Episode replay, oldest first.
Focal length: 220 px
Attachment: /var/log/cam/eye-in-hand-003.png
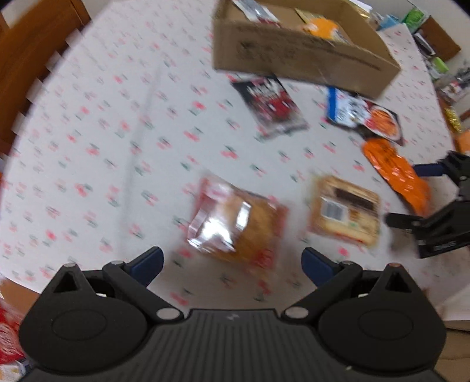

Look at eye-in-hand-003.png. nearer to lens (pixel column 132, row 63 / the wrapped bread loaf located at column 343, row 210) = wrapped bread loaf located at column 343, row 210
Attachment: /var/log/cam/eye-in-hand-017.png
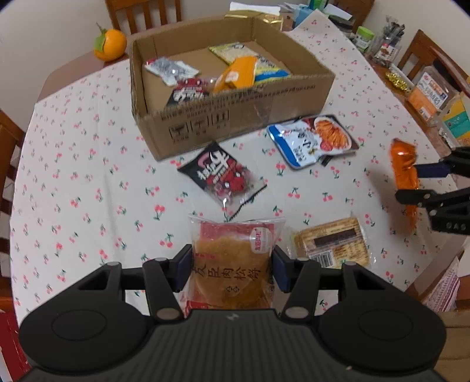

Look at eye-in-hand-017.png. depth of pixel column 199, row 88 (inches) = 10.7
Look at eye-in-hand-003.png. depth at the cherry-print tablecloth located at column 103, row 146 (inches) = 7.9
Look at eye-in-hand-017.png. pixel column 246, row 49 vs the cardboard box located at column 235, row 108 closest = cardboard box located at column 235, row 108
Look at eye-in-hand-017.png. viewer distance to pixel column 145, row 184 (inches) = 9.8
